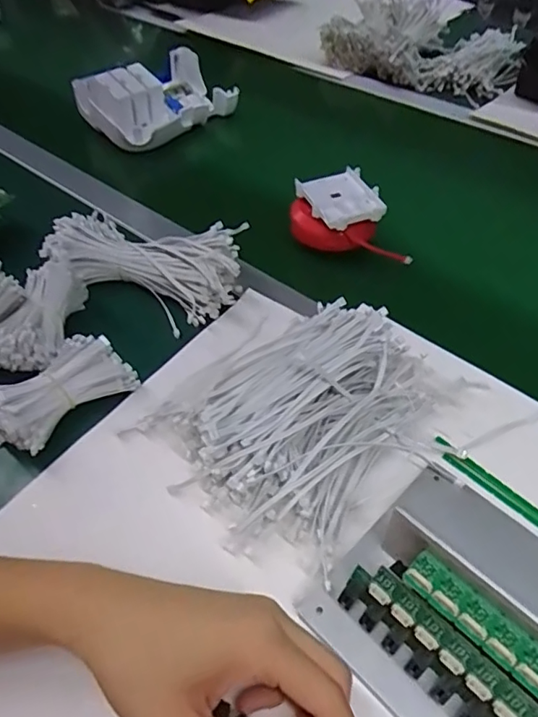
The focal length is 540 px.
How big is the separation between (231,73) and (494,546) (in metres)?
0.75

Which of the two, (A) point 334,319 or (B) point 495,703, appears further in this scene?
(A) point 334,319

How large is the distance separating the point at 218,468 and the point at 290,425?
0.06m

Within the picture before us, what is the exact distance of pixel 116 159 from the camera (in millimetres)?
767

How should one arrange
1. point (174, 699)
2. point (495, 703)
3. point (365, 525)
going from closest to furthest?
point (174, 699) < point (495, 703) < point (365, 525)

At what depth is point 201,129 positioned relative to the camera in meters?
0.76

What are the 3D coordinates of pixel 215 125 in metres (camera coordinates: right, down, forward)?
(-0.077, -0.339, 0.786)

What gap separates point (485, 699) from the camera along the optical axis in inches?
10.81

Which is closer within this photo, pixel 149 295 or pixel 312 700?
pixel 312 700

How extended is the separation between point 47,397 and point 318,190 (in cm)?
32.3

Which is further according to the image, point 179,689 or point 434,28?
point 434,28

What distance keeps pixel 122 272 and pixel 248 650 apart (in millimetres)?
367

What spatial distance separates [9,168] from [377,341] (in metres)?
0.57

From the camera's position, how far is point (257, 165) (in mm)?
900

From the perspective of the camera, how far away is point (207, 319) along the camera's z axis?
1.617 feet

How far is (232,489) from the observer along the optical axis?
36.5cm

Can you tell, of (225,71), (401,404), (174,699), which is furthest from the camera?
(225,71)

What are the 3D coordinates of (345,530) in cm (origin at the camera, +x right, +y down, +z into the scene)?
(5.0, 11.3, 35.5)

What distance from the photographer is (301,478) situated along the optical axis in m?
0.36

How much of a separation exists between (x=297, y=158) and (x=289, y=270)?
1.020 ft

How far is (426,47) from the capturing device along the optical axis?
32.73 inches

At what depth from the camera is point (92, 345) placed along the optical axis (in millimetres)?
427

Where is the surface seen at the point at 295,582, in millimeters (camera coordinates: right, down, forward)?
(17, 142, 344)
